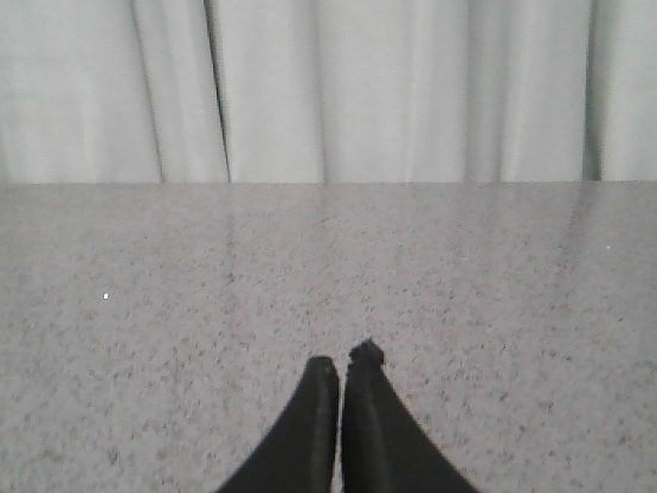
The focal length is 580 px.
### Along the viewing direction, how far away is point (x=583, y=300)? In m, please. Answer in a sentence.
From where the picture was taken, point (x=583, y=300) is about 0.387 metres away.

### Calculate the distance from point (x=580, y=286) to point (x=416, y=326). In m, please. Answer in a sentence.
distance from point (x=580, y=286) to point (x=416, y=326) is roughly 0.136 metres

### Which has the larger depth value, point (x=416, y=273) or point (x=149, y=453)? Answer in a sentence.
Seen from the camera, of point (x=416, y=273) and point (x=149, y=453) the further one is point (x=416, y=273).

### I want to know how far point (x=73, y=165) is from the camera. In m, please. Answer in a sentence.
Along the camera's viewing axis, point (x=73, y=165) is 0.618 metres out.

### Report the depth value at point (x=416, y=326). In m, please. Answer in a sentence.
The range from the camera to point (x=416, y=326) is 0.356 metres.

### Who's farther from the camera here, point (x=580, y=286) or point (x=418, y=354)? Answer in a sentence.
Between point (x=580, y=286) and point (x=418, y=354), the one lying at greater depth is point (x=580, y=286).

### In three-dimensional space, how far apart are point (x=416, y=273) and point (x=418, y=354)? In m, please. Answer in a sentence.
A string stretched from point (x=416, y=273) to point (x=418, y=354) would measure 0.110 metres.

